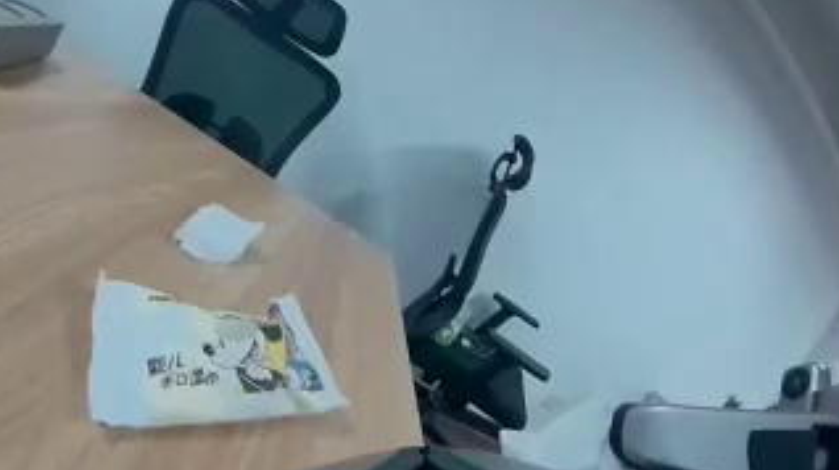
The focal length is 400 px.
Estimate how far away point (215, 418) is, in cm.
22.1
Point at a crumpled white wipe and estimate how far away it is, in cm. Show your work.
Pixel: (215, 228)
Endpoints: (183, 221), (246, 248)
Span in the image = sqrt((246 - 183)^2 + (248 - 221)^2) = 69 px
Actual span ≈ 7.5 cm
Distance = focal length * actual span / span in the image = 400 * 7.5 / 69 = 43.5 cm
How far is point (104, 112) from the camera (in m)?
0.495
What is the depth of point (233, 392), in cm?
23.1
